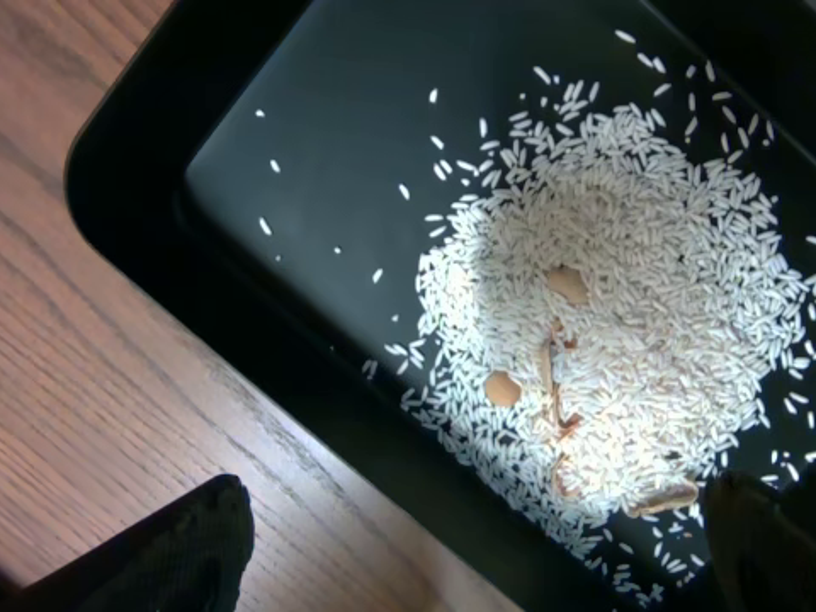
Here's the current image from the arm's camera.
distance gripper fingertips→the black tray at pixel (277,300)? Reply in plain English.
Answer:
The black tray at pixel (277,300) is 138 mm away.
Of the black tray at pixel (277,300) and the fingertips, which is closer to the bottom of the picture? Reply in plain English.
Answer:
The fingertips are closer to the bottom edge than the black tray at pixel (277,300).
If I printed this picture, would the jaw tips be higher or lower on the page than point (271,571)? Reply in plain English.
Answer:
In the picture, the jaw tips appear higher than point (271,571).
